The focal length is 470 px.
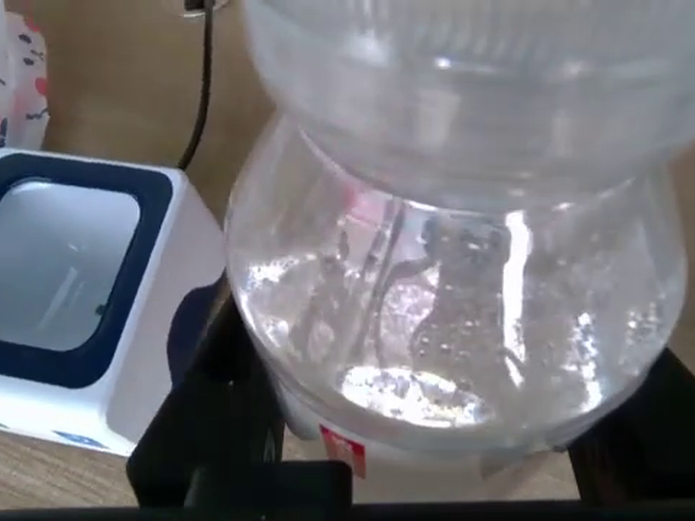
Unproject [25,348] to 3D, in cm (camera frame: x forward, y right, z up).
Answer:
(18.0, -12.2, -3.3)

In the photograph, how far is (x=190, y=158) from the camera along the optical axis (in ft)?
0.96

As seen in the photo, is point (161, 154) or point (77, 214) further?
point (161, 154)

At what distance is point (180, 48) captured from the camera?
0.34m

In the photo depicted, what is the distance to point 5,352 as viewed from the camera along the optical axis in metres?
0.18

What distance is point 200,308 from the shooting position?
230mm

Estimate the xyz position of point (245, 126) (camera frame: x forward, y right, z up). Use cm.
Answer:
(30.3, -6.6, 8.7)

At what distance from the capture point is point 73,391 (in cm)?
17.1

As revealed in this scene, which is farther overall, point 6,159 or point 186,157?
point 186,157

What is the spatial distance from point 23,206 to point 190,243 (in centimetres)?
7.3

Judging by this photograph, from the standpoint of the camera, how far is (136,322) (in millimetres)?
182

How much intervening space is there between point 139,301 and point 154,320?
0.038 feet

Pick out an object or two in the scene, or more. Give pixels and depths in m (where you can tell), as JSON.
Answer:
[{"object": "scanner", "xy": [36, 290], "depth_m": 0.197}, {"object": "bottle", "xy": [456, 290]}]

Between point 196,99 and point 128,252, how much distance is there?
0.532ft

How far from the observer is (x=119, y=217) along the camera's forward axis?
0.20m

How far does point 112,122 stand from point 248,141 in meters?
0.09

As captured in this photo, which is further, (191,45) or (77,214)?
(191,45)

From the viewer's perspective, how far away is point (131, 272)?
0.625 ft
